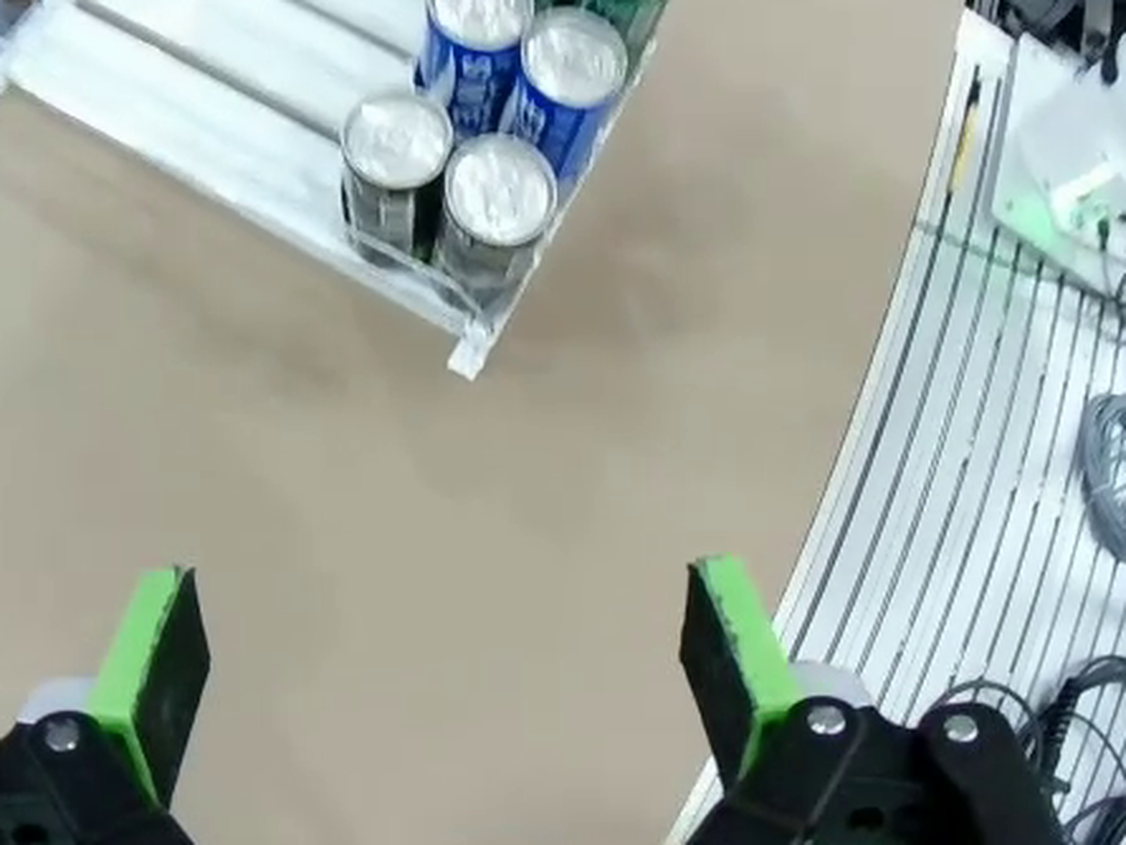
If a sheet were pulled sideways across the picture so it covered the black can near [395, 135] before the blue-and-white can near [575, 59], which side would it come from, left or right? left
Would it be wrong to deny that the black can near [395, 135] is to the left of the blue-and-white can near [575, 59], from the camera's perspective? yes
